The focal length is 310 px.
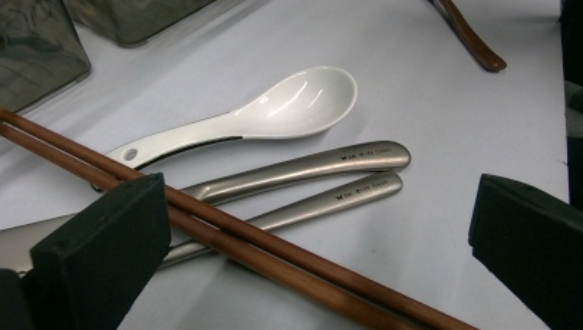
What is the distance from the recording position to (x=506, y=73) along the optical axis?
0.23 metres

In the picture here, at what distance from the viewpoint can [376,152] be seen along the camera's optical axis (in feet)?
0.53

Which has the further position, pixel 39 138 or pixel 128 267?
pixel 39 138

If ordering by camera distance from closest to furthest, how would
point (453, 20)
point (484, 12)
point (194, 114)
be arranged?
1. point (194, 114)
2. point (453, 20)
3. point (484, 12)

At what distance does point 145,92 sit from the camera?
0.17m

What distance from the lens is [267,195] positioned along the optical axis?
144 mm

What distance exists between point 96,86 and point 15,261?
0.10 m

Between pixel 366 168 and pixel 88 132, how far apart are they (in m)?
0.14

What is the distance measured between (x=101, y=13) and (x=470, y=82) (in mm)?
244

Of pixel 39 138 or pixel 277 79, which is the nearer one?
pixel 39 138

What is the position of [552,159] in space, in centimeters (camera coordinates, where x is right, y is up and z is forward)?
(15.3, 0.3, 18.2)

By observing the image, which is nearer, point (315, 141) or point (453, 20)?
point (315, 141)

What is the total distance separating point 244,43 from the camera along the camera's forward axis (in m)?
0.21

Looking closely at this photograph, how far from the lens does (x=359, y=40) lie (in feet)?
0.77

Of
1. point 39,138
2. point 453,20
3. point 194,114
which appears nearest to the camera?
point 39,138

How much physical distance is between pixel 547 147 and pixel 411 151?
0.09 m

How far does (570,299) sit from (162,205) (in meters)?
0.09

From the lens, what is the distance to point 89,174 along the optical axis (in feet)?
0.41

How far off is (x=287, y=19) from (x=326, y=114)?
0.391 ft

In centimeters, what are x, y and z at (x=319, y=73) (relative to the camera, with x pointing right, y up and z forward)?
(1.6, 5.1, 17.3)

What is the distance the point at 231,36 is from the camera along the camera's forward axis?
21.6 centimetres

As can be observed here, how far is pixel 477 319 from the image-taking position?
122 millimetres

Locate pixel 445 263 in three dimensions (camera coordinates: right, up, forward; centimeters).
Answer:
(6.7, -4.3, 13.5)
